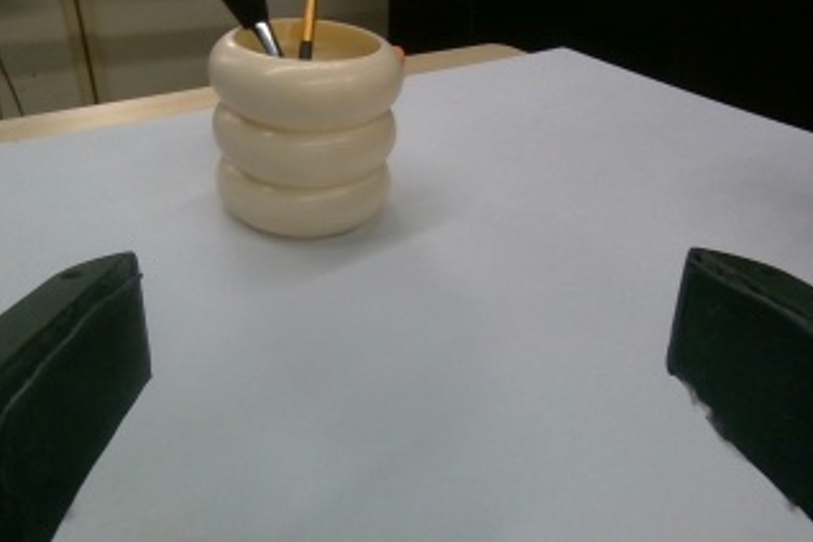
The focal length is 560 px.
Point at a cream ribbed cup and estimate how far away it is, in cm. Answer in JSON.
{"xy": [305, 129], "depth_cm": 27.0}
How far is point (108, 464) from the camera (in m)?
0.192
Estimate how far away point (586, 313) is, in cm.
27.8
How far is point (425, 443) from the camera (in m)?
0.209
